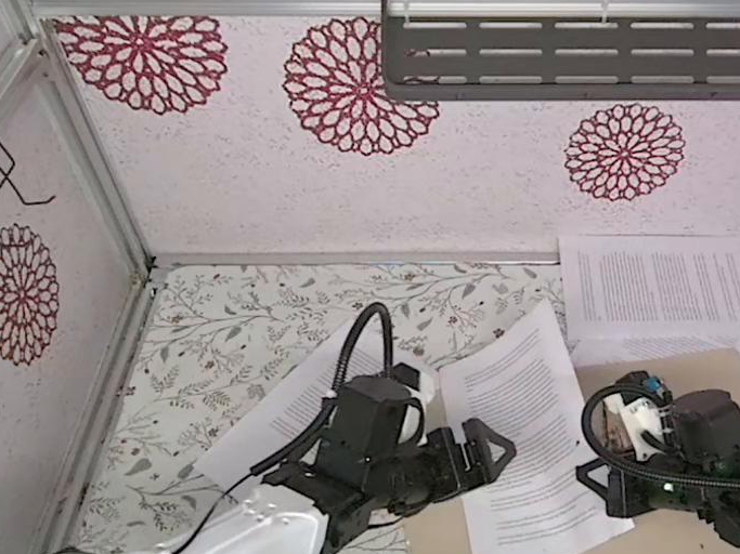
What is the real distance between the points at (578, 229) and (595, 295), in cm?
12.3
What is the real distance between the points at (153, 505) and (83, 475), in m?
0.125
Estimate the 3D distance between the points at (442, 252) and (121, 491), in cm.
57.2
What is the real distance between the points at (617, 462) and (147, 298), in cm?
78.7
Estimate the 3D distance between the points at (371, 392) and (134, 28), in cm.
61.4
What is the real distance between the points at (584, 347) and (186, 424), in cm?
54.1
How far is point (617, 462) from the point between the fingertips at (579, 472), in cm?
11.3
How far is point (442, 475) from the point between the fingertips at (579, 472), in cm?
20.4
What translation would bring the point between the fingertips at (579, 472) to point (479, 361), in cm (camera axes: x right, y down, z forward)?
-11.6, -12.1, 15.8
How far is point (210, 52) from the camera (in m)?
1.012
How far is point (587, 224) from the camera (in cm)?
124.7
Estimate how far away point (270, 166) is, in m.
1.149
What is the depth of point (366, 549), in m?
0.941
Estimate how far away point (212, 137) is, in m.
1.106
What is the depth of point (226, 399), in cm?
107.1
